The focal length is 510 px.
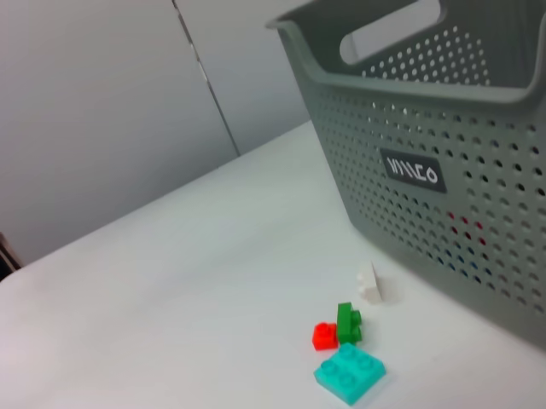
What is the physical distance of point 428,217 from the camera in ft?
1.016

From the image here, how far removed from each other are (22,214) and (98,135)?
16.3cm

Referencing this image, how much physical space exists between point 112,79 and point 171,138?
117 mm

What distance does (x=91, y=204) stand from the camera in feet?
2.591

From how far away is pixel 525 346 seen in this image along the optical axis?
294mm

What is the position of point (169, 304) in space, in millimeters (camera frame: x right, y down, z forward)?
(-99, 89, 471)

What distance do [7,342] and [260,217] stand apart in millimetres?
281

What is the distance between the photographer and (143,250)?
1.940 ft

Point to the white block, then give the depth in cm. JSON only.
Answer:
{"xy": [368, 282], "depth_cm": 37.1}

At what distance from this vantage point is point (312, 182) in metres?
0.587

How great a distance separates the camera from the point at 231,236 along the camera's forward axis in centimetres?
54.5

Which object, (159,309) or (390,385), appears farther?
(159,309)

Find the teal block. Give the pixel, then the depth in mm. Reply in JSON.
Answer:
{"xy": [350, 371], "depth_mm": 311}

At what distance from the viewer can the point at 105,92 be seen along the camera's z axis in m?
0.741

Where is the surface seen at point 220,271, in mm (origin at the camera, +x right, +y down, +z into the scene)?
(-55, 61, 488)

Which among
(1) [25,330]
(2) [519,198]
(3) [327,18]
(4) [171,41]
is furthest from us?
(4) [171,41]

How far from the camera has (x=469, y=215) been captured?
0.273m

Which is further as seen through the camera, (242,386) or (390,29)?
(390,29)

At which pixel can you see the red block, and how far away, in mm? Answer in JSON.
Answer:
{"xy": [324, 336], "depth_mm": 345}

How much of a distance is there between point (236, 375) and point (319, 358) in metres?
0.060
